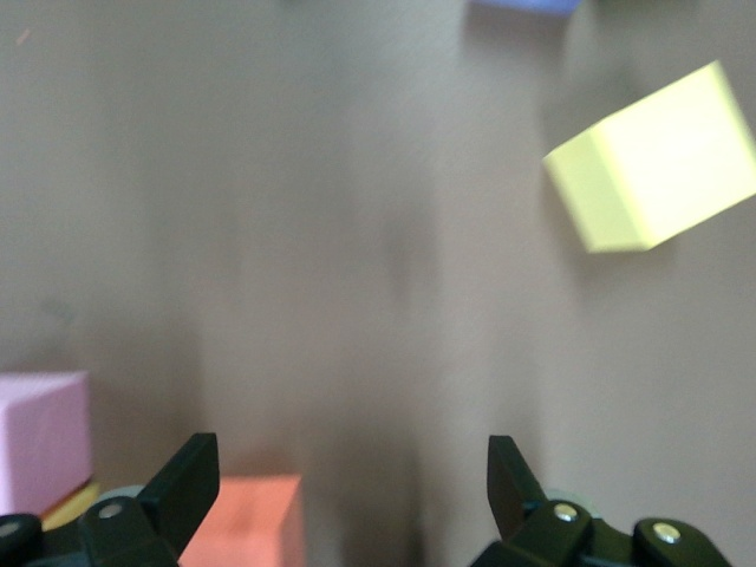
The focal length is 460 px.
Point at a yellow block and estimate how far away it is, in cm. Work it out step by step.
Pixel: (667, 162)
Opposite edges: (627, 106), (689, 227)
Apparent span = sqrt((689 - 627)**2 + (227 - 106)**2) = 136 px
True span ~ 6.2 cm
Depth = focal length * true span / apparent span = 460 * 6.2 / 136 = 21.0 cm
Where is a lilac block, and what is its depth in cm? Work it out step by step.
Pixel: (45, 449)
Opposite edges: (46, 373), (46, 509)
Apparent span = 509 - 373 = 136 px
True span ~ 7.3 cm
Depth = focal length * true span / apparent span = 460 * 7.3 / 136 = 24.7 cm
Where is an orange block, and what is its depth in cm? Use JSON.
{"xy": [253, 526], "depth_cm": 21.5}
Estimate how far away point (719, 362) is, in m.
0.274
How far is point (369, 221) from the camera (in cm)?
26.7
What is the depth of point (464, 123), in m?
0.265
